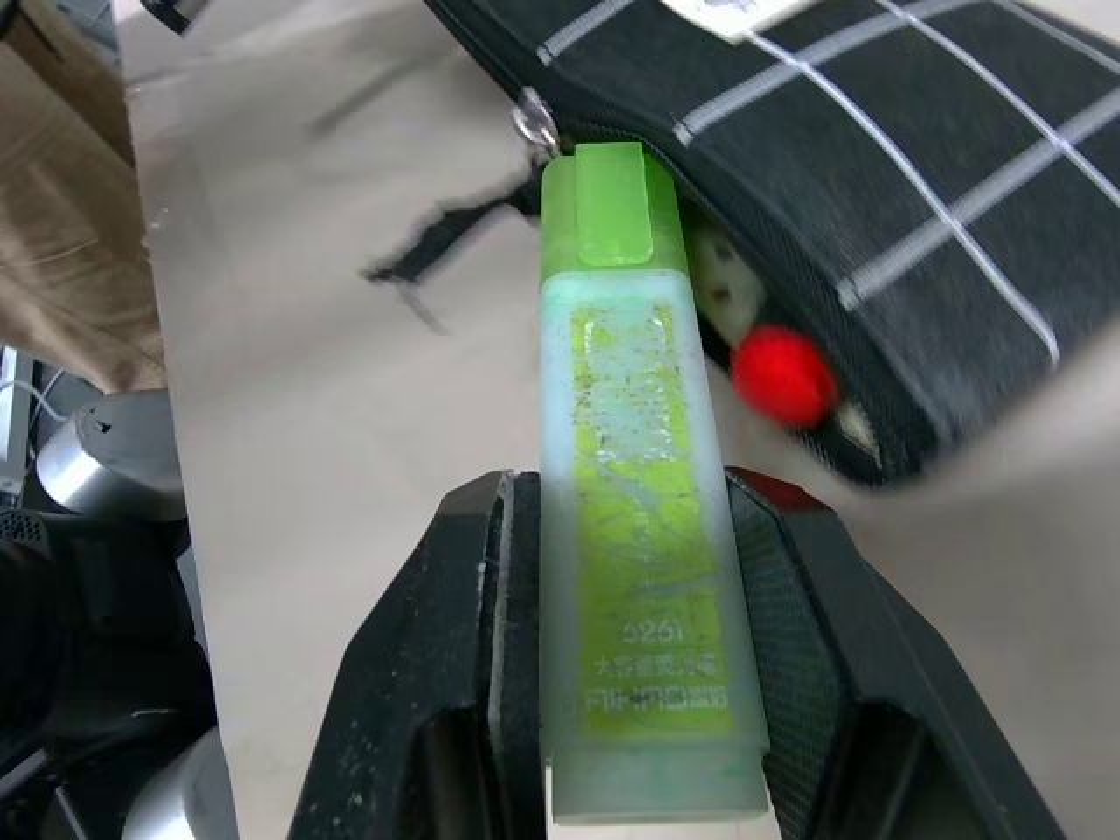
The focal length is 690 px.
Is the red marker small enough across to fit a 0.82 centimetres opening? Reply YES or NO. NO
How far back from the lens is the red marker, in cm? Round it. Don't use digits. twelve centimetres
